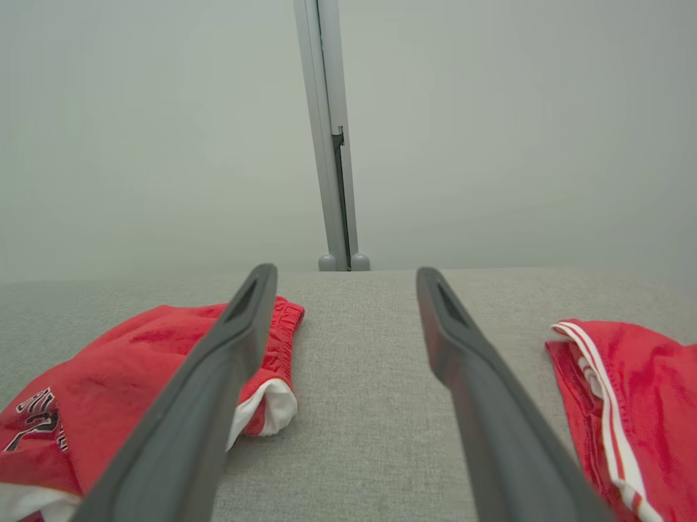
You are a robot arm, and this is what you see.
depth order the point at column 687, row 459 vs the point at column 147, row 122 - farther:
The point at column 147, row 122
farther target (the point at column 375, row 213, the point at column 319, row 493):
The point at column 375, row 213
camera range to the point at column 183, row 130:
67 cm
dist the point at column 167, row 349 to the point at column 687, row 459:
31 cm
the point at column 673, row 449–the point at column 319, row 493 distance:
20 cm
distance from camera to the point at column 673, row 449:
19 cm
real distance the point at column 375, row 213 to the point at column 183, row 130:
40 cm
